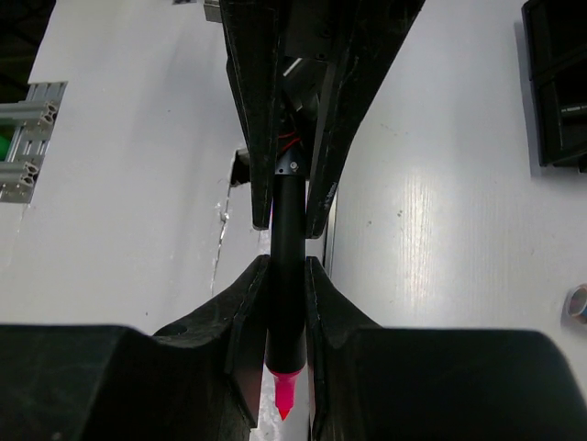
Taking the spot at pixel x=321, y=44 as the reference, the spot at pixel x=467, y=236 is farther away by 29.5 centimetres.
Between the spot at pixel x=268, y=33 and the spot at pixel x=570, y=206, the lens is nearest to the spot at pixel x=268, y=33.
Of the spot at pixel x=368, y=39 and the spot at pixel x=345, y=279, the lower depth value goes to the spot at pixel x=368, y=39.
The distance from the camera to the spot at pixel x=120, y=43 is 66.2 centimetres.
